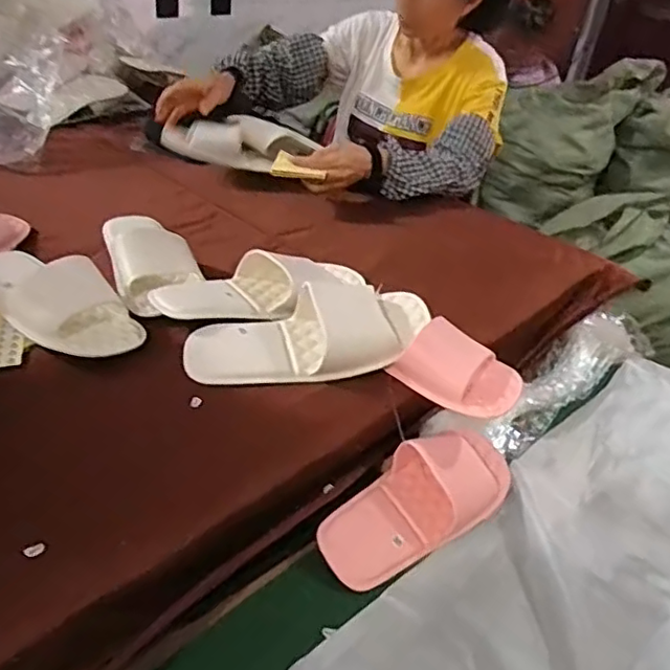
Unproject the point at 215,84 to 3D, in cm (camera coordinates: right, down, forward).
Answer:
(-20.3, -42.3, 107.8)

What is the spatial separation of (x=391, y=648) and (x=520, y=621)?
124mm

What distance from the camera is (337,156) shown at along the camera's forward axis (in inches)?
38.37

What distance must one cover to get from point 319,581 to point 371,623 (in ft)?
0.187

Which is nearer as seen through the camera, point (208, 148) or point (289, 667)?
point (289, 667)

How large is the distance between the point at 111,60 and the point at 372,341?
1042 millimetres

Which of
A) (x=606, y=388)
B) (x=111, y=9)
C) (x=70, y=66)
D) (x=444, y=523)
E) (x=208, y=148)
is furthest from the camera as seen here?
(x=111, y=9)

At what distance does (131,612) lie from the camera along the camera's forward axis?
465 millimetres

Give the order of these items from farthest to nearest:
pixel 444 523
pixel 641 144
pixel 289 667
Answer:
pixel 641 144 > pixel 444 523 > pixel 289 667

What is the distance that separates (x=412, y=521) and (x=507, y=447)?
161mm

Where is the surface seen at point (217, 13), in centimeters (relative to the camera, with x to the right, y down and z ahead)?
(-41.4, -112.7, 223.6)

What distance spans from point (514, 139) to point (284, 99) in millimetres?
1473

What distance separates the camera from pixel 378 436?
660 mm

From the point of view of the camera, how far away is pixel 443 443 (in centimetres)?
66.4

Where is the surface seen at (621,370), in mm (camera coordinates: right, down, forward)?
(397, 49, 910)

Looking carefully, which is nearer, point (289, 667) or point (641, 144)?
point (289, 667)

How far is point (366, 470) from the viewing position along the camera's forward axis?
657mm

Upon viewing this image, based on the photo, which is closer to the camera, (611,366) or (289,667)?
(289,667)

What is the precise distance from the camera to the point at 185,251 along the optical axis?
0.769 metres

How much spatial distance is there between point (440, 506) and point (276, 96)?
918 millimetres

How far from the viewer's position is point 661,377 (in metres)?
0.917

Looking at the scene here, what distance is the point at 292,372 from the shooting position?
2.188 ft

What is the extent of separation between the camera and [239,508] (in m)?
0.542
